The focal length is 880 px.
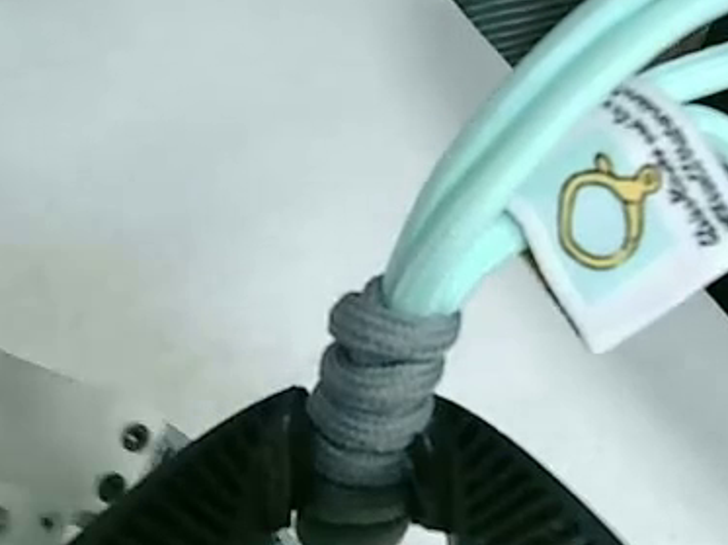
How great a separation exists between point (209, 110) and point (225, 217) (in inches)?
3.20

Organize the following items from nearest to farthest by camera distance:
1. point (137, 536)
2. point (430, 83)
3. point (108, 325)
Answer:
point (137, 536), point (108, 325), point (430, 83)

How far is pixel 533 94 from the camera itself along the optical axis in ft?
0.386

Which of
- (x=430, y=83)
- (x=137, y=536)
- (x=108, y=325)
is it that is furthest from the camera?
(x=430, y=83)

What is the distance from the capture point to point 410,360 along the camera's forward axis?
124 mm

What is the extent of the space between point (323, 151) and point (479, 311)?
0.137 m

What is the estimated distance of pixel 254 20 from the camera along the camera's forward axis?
58.6 centimetres

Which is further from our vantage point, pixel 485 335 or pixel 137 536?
pixel 485 335

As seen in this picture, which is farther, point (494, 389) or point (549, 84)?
point (494, 389)

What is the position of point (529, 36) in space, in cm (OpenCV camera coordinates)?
(26.1, -37.1, 137.7)

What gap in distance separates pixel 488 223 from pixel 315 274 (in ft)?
1.190

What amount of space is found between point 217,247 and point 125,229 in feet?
0.157

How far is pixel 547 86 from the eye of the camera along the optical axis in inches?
4.60

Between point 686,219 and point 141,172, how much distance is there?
0.409m

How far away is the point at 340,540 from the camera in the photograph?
0.131 m

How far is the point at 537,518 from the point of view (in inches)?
4.01

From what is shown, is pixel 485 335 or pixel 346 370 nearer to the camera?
pixel 346 370

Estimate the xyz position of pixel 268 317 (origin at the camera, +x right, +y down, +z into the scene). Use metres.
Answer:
(-0.050, 0.023, 0.458)

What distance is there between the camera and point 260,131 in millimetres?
530

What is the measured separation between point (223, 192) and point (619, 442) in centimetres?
25.7

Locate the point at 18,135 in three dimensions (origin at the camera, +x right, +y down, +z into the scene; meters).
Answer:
(-0.186, -0.074, 0.484)

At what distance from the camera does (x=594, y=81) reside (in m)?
0.114

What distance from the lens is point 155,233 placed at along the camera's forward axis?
0.469m
